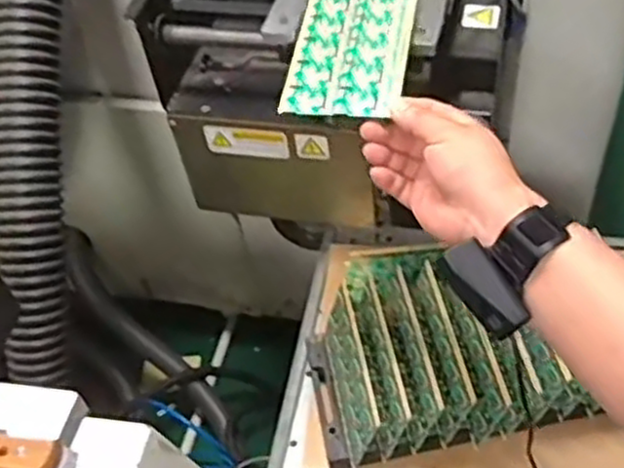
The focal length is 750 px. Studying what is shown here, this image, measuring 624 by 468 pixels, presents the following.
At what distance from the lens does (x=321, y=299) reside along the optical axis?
94.6cm

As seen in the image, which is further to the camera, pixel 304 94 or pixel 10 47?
pixel 10 47

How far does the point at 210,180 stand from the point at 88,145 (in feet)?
1.17

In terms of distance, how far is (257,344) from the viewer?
1612mm

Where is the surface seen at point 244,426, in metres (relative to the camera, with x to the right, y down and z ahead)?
(-0.131, 0.374, 1.438)

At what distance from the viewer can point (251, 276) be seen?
142.2 cm

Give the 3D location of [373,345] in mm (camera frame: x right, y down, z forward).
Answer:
(66, 120, 791)

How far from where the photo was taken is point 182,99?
0.89m

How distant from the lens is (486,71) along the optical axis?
2.453 feet

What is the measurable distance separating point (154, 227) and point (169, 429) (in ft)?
1.20

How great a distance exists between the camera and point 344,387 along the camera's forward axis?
80.2 cm

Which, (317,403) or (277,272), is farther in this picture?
(277,272)

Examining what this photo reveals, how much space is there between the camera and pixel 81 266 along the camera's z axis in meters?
1.43

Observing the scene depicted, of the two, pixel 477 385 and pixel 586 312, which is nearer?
pixel 586 312

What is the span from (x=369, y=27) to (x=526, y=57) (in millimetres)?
336

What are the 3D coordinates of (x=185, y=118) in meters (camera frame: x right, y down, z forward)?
(-0.146, -0.133, 0.886)

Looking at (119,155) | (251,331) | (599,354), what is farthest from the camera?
(251,331)

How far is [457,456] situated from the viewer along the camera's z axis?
77.6 cm

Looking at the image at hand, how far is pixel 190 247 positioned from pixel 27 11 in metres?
0.60

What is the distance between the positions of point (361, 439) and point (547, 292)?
1.078 feet

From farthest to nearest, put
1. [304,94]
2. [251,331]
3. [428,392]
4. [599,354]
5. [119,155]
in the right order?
[251,331] > [119,155] > [428,392] > [304,94] > [599,354]

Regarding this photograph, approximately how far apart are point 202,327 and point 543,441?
1035 mm

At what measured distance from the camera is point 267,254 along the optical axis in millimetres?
1372
